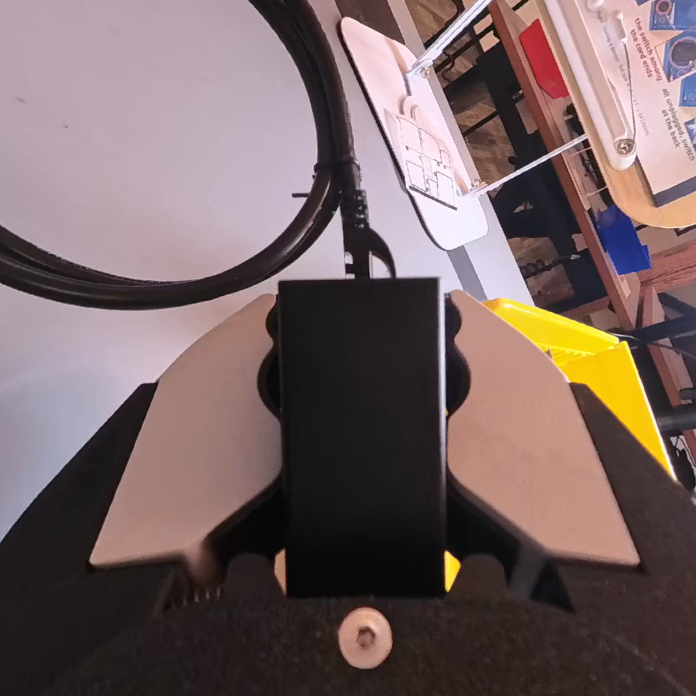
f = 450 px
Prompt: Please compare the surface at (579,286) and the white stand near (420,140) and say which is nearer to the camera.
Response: white stand near (420,140)

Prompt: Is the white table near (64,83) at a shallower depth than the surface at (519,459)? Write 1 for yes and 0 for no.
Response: 0

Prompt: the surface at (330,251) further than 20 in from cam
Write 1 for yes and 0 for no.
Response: 0

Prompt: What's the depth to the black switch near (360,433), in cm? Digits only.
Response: 6.8

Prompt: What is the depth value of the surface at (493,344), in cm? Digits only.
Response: 10.2

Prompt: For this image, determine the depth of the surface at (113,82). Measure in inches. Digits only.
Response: 7.7

